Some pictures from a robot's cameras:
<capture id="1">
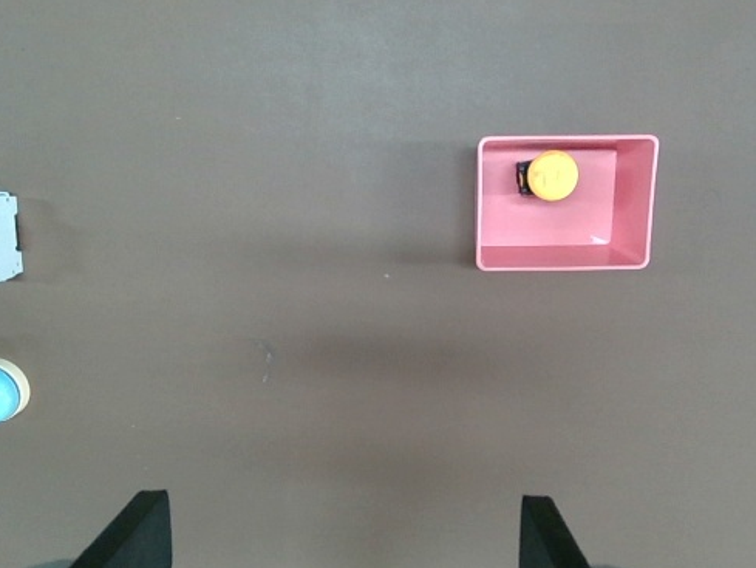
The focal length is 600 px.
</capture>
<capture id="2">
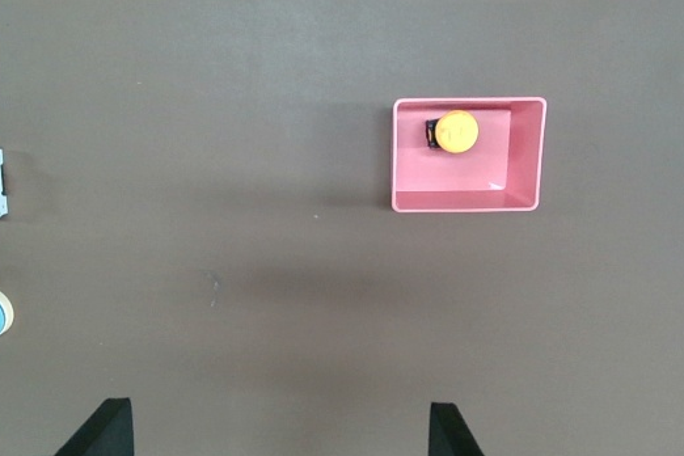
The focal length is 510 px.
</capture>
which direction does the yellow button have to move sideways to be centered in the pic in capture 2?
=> left
